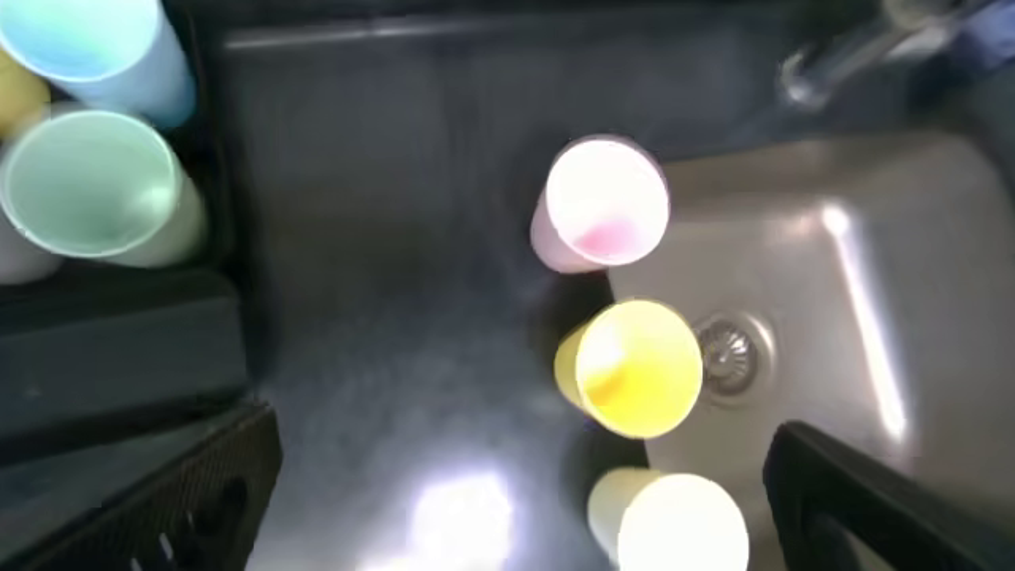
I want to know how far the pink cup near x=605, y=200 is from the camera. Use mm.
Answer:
About 351 millimeters.
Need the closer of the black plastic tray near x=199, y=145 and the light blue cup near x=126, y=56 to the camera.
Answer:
The light blue cup.
